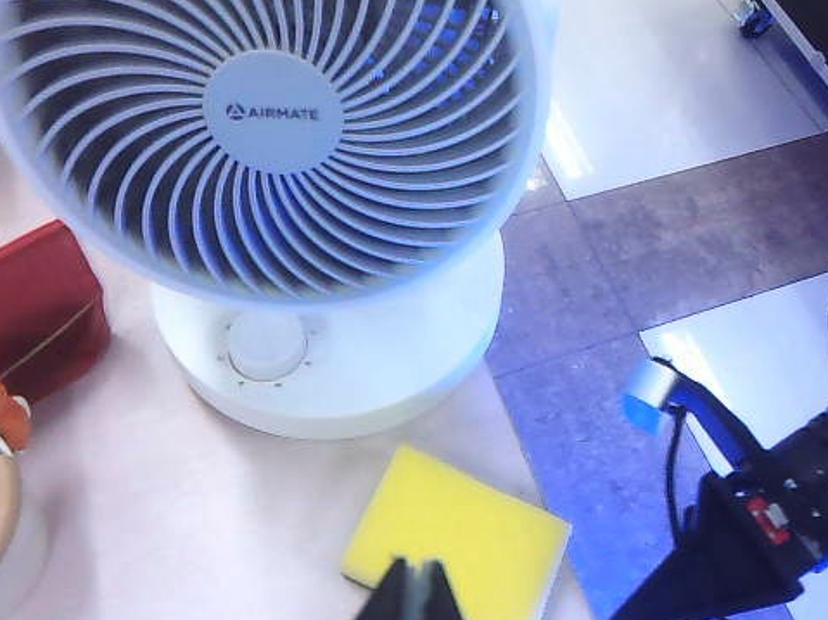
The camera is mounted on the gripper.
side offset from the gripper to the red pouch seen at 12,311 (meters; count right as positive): -0.244
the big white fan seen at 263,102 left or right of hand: left
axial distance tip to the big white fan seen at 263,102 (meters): 0.191
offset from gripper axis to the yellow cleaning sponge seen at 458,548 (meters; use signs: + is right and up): [-0.010, -0.239]
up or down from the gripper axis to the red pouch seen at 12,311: down
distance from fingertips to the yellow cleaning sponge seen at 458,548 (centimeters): 31.9
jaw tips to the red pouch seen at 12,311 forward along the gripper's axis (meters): 0.280
